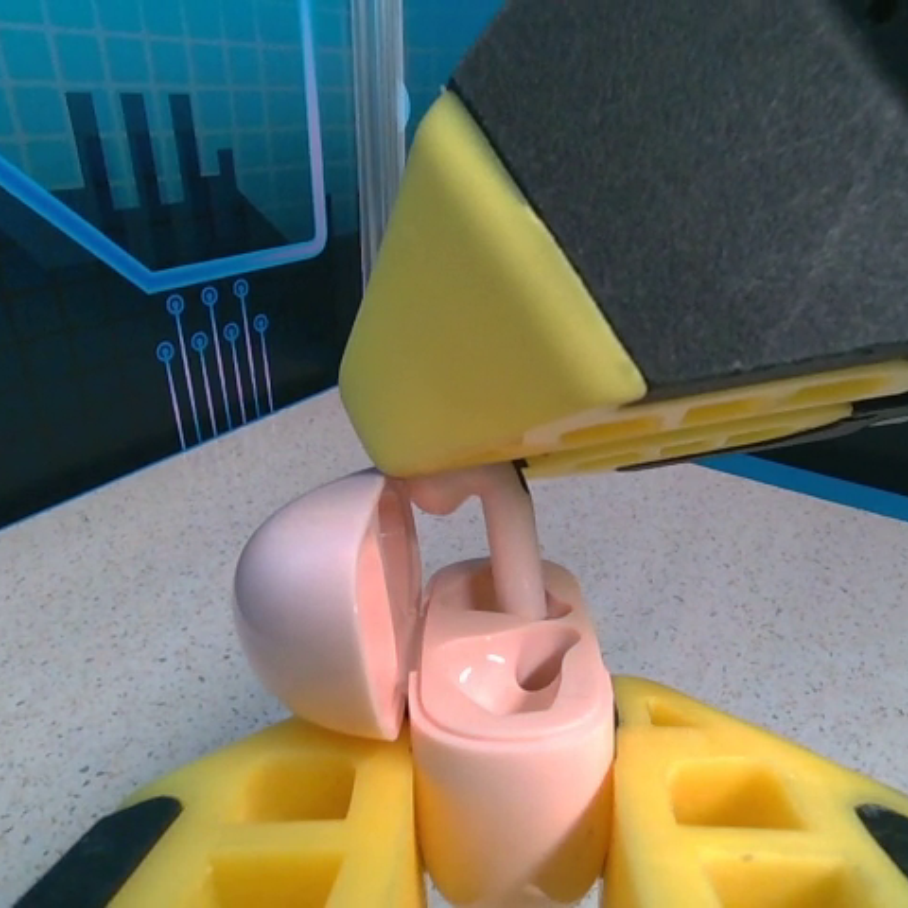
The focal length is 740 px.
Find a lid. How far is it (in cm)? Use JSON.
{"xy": [330, 568], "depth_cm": 6.5}
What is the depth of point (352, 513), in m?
0.072
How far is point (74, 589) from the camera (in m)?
0.485
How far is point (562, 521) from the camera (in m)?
0.578
